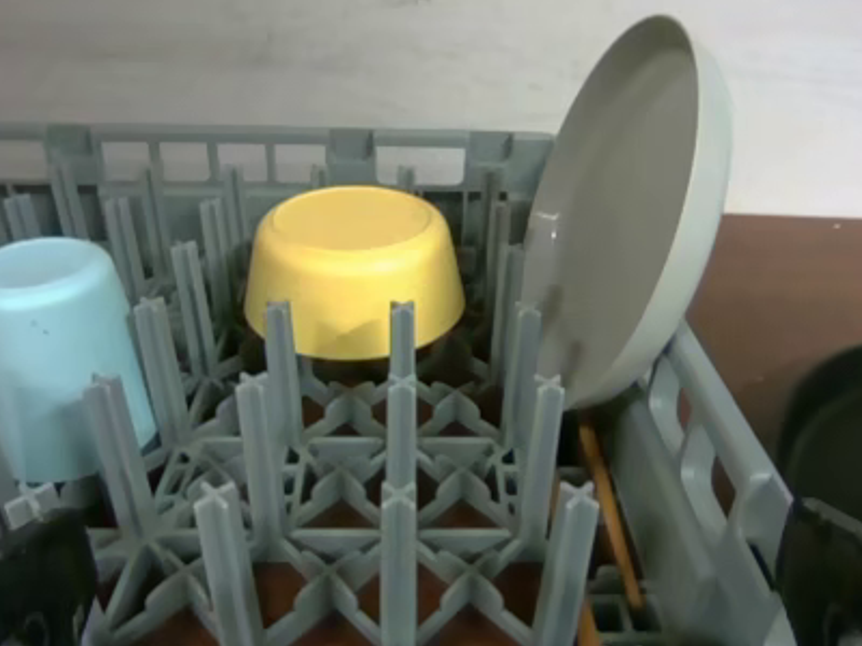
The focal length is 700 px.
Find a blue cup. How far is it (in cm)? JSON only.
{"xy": [39, 291], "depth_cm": 25.9}
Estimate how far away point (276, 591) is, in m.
0.27
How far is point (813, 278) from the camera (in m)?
0.53
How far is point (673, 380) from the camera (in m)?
0.27
